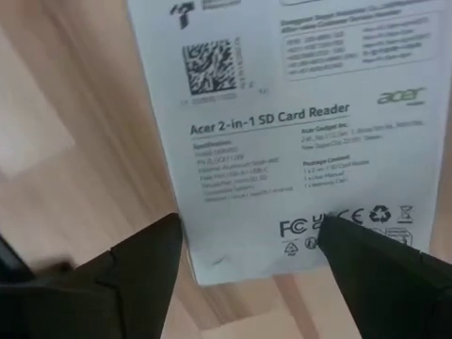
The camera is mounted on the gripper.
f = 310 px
The off-center distance of the white printed packet at <299, 85> from the gripper centerline is 9 millimetres right.
